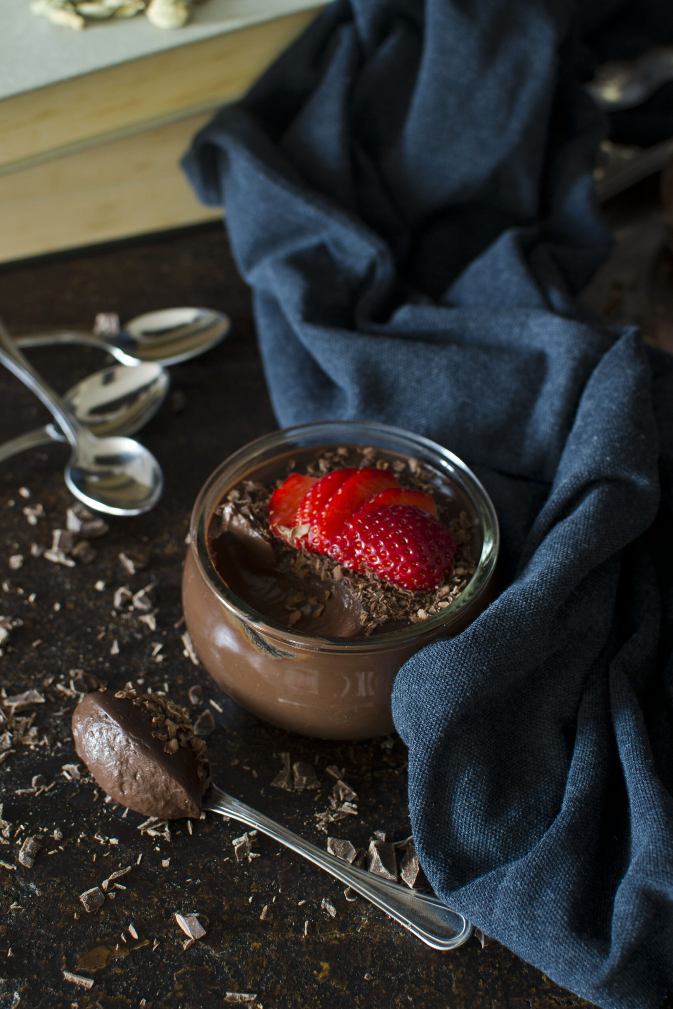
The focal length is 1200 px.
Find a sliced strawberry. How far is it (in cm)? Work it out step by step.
Location: (398, 546)
Opposite edges: (338, 534), (452, 557)
Size in pixels = sqrt((452 - 338)^2 + (557 - 534)^2) = 116 px
Real size: about 3.1 cm
Depth = focal length * real size / size in pixels = 1200 * 3.1 / 116 = 32.1 cm
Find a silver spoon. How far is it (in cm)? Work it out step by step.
Location: (359, 880)
Opposite edges: (210, 795), (466, 941)
Size in pixels = sqrt((466 - 210)^2 + (941 - 795)^2) = 295 px
Real size: about 7.7 cm
Depth = focal length * real size / size in pixels = 1200 * 7.7 / 295 = 31.3 cm
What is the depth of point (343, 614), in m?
0.321
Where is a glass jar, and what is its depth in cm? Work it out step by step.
Location: (310, 660)
Opposite edges: (246, 708), (431, 442)
Size in pixels = sqrt((431 - 246)^2 + (708 - 442)^2) = 324 px
Real size: about 8.9 cm
Depth = focal length * real size / size in pixels = 1200 * 8.9 / 324 = 33.0 cm
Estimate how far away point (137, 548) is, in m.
0.395
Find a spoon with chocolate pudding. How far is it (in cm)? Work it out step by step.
Location: (181, 778)
Opposite edges: (76, 712), (463, 941)
Size in pixels = sqrt((463 - 76)^2 + (941 - 712)^2) = 450 px
Real size: about 12.1 cm
Depth = focal length * real size / size in pixels = 1200 * 12.1 / 450 = 32.3 cm
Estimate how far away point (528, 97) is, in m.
0.450
